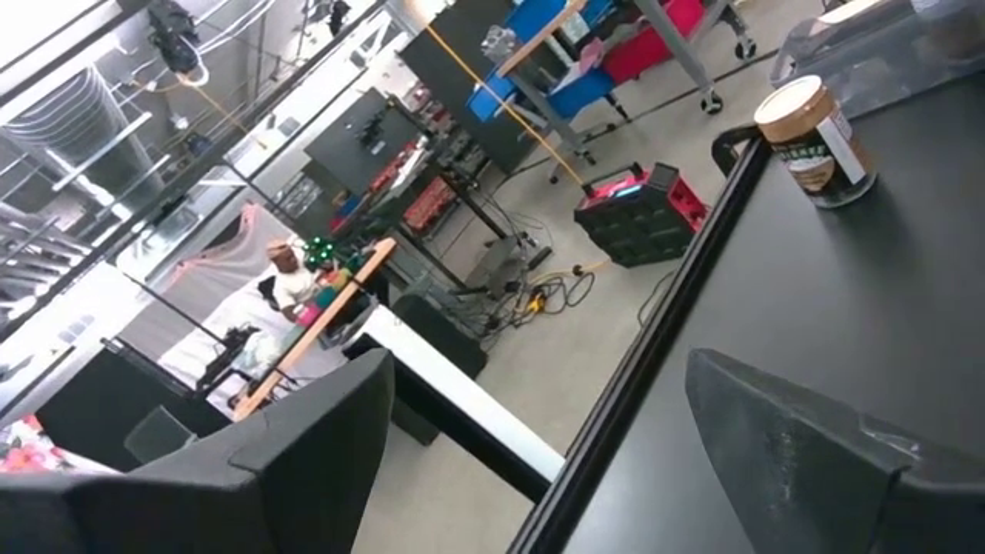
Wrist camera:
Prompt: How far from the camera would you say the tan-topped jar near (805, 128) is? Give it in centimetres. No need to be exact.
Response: 42

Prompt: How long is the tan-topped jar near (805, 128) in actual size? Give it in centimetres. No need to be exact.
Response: 12

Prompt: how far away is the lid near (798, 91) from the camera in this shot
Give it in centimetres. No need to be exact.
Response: 43

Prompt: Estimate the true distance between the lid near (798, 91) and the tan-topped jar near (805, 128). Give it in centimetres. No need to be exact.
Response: 4

